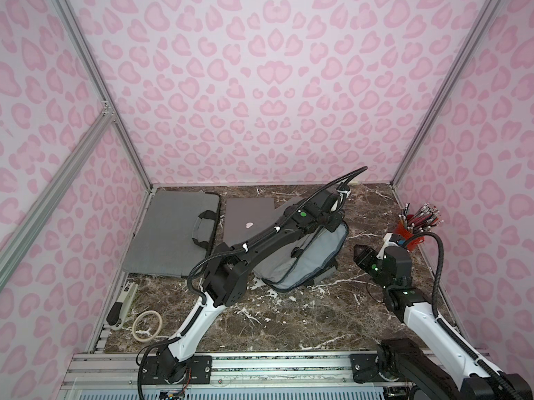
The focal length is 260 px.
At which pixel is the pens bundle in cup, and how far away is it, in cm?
(419, 221), 92.2 cm
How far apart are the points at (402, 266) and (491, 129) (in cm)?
52.5
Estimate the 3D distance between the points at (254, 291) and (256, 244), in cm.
39.0
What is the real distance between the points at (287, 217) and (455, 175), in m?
0.690
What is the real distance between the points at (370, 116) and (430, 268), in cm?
64.2
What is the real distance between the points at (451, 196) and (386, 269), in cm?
49.1
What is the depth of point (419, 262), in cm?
97.4
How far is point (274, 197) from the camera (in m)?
1.189
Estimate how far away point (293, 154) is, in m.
1.150
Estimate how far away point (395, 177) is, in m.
1.235
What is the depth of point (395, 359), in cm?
63.8
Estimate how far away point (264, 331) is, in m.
0.824
